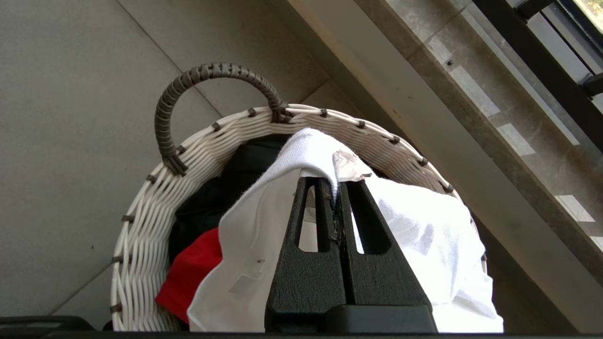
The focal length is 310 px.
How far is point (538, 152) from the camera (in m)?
0.432
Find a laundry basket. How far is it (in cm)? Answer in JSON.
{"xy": [195, 160], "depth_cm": 31.6}
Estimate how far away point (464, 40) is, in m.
0.433
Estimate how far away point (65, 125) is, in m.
0.585
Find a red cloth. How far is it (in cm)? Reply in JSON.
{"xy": [198, 259], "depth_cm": 28.8}
